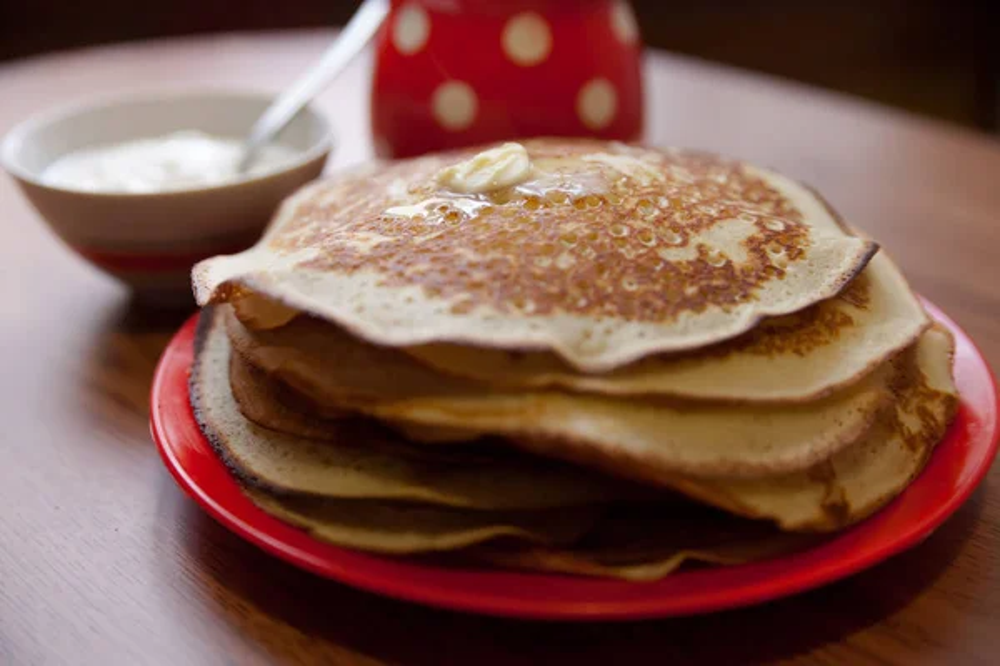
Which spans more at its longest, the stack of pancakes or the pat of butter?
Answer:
the stack of pancakes
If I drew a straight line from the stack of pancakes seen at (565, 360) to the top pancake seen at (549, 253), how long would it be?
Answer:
about 44 mm
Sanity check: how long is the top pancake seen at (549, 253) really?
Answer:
about 181 mm
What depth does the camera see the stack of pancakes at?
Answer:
about 362 mm
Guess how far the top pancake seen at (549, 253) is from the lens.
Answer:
about 396 mm
